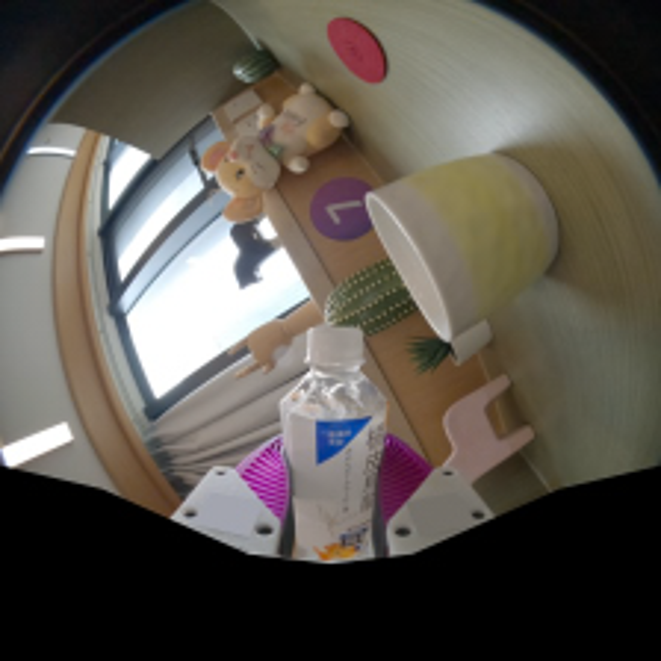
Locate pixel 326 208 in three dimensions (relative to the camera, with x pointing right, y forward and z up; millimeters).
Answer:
(-9, 400, 204)

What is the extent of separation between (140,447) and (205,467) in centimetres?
46.2

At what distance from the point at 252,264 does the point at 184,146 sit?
1.413 metres

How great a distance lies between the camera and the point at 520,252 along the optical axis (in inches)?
3.54

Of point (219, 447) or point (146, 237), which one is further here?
point (146, 237)

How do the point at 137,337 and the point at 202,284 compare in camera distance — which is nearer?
the point at 202,284

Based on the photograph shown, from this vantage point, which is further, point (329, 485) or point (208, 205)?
point (208, 205)

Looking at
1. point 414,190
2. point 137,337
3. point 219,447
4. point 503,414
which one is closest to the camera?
point 414,190

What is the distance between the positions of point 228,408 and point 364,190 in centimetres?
83.4

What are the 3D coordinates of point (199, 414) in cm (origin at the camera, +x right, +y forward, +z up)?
(-55.7, 94.4, -35.8)

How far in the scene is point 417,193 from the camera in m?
0.095

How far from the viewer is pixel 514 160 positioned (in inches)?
3.38

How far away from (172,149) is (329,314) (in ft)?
5.710

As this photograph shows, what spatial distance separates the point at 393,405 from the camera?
40.8 centimetres

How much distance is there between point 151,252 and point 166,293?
0.266 meters

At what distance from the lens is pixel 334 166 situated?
39.0 centimetres

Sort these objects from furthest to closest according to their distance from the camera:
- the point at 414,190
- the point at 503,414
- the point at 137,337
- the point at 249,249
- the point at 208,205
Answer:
the point at 137,337 → the point at 208,205 → the point at 249,249 → the point at 503,414 → the point at 414,190

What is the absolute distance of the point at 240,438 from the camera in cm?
82.9

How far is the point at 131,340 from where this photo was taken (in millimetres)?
1337

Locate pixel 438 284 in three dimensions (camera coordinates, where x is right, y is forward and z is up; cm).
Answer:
(4.2, 9.5, 1.8)

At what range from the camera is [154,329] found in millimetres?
1298

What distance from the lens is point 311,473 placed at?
0.100 m

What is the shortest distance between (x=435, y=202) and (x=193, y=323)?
1.348m
